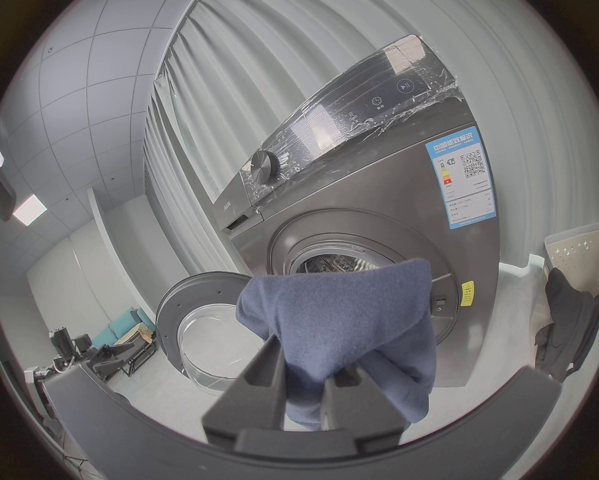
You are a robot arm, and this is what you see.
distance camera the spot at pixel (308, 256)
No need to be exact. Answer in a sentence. The depth is 34 centimeters.
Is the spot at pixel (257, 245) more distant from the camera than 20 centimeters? yes
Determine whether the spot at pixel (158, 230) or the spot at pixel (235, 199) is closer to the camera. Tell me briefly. The spot at pixel (235, 199).
